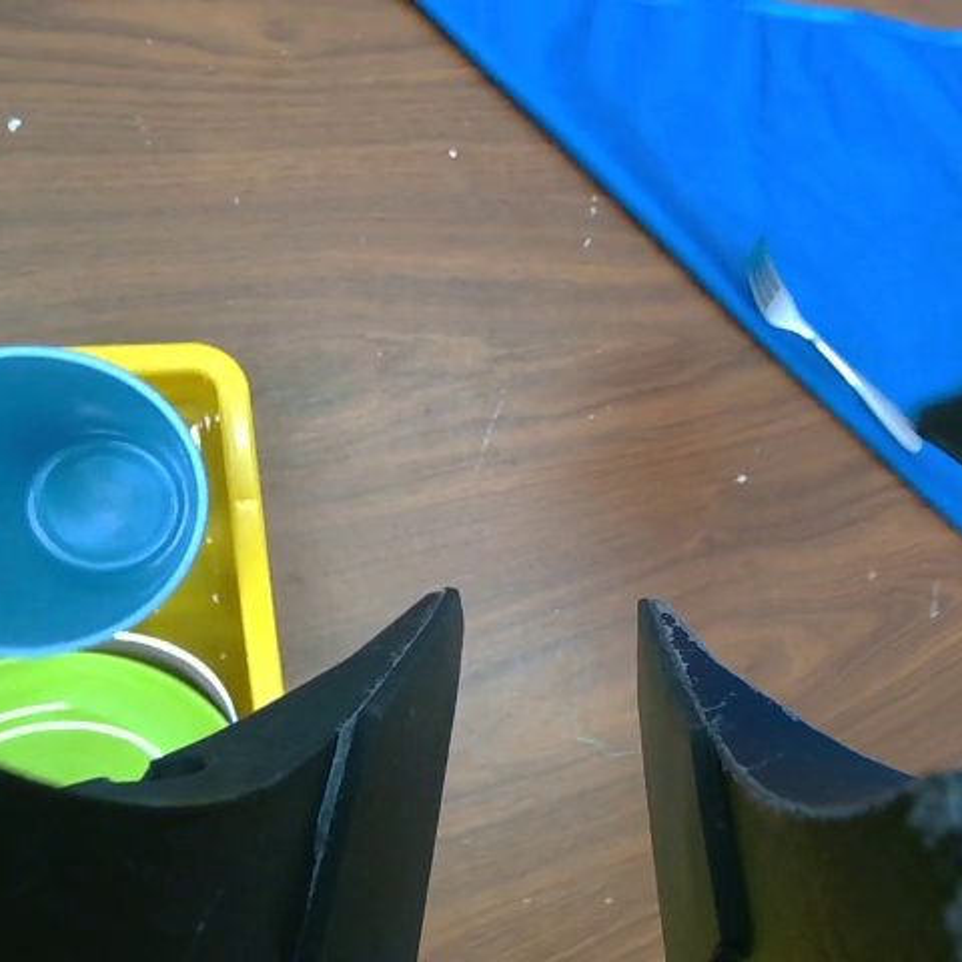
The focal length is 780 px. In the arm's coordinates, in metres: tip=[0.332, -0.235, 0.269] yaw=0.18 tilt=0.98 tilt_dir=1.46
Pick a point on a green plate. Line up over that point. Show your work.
Green plate: pixel (63, 720)
Going straight down, the gripper lands at: (358, 576)
Offset right in the image ≈ -0.109 m
Offset up in the image ≈ -0.048 m
Image right, in the arm's axes = (cos(yaw), sin(yaw)) = (cos(0.18), sin(0.18)) = (0.984, 0.179)
Image up, in the arm's axes = (-sin(yaw), cos(yaw)) = (-0.179, 0.984)
Move = offset right × image right + offset up × image up = -0.109 × (0.984, 0.179) + (-0.048) × (-0.179, 0.984) = (-0.099, -0.067) m
New position = tip + move = (0.332, -0.235) + (-0.099, -0.067) = (0.233, -0.302) m
Length of the move = √((-0.099)² + (-0.067)²) = 0.120 m
Already lined up (within 0.02 m)? 0.120 ≥ 0.02, so no
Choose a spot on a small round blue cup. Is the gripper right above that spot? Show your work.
Small round blue cup: pixel (71, 479)
Going straight down, the gripper lands at: (358, 576)
Offset right in the image ≈ -0.121 m
Offset up in the image ≈ 0.041 m
Image right, in the arm's axes = (cos(yaw), sin(yaw)) = (cos(0.18), sin(0.18)) = (0.984, 0.179)
Image up, in the arm's axes = (-sin(yaw), cos(yaw)) = (-0.179, 0.984)
Move = offset right × image right + offset up × image up = -0.121 × (0.984, 0.179) + 0.041 × (-0.179, 0.984) = (-0.126, 0.019) m
New position = tip + move = (0.332, -0.235) + (-0.126, 0.019) = (0.206, -0.216) m
Length of the move = √((-0.126)² + 0.019²) = 0.127 m
Lined up (within 0.02 m)? 0.127 ≥ 0.02, so no
